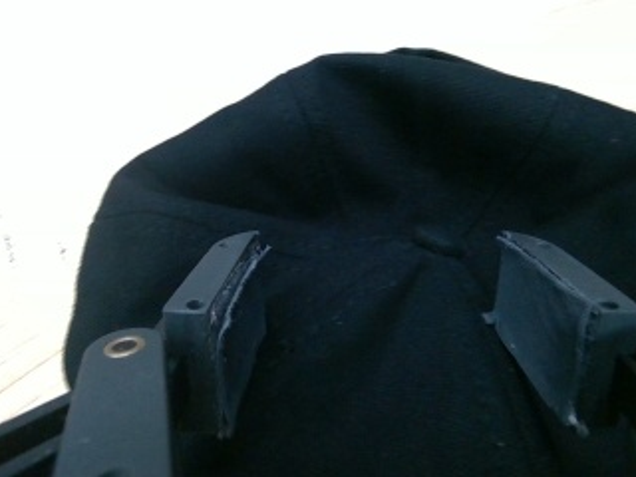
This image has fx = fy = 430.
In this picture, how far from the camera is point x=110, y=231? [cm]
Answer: 12.4 cm.
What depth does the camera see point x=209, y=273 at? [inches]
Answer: About 3.3 in from the camera.
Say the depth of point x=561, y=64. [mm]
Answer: Looks like 194 mm.
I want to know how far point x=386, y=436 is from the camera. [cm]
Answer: Roughly 9.6 cm.
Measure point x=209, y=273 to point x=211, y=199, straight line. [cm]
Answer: My estimate is 5.9 cm.
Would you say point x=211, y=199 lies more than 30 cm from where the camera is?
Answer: no
